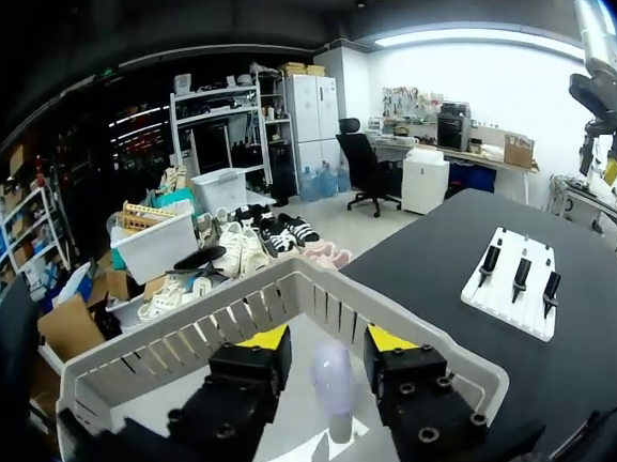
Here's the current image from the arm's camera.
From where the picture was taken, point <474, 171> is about 2153 mm away.
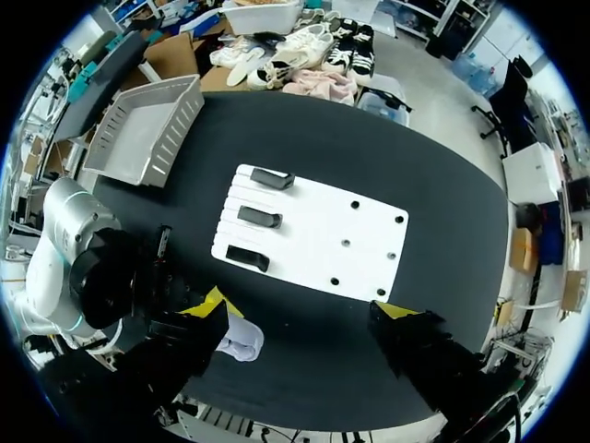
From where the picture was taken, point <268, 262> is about 255 mm away.
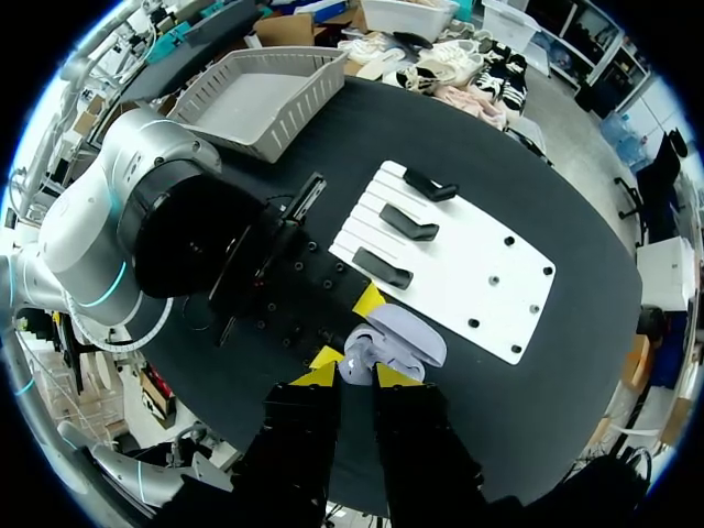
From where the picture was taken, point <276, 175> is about 314 mm away.
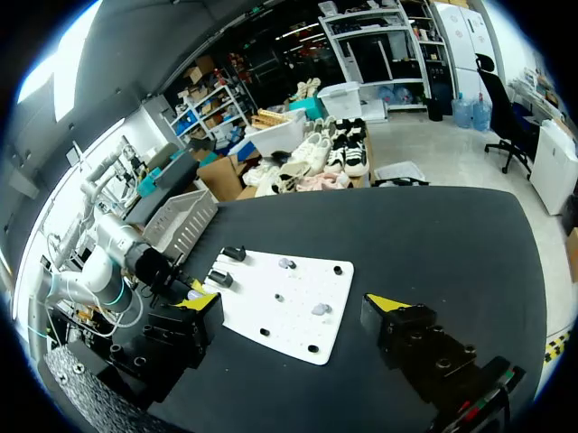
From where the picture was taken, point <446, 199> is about 274 mm away.
